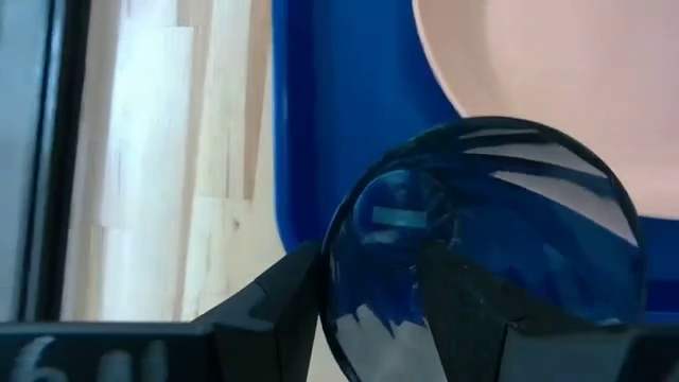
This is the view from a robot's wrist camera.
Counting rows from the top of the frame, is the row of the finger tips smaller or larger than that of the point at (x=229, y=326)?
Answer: Smaller
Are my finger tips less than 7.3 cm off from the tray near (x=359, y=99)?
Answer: No
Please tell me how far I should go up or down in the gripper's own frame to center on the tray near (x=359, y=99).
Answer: 3.8 cm up
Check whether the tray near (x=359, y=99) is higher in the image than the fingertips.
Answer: Yes
